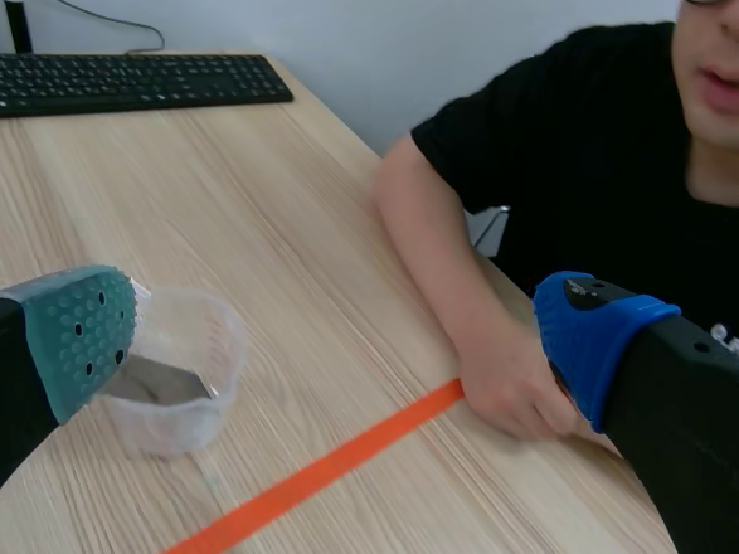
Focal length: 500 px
[request] Estimate the camera's range to the surface at <374, 234>.
[reply] 57.3 cm
[request] Estimate the camera's range to the black keyboard at <121, 83>.
[reply] 62.9 cm
[request] Estimate the camera's range to the surface at <480, 492>.
[reply] 38.5 cm
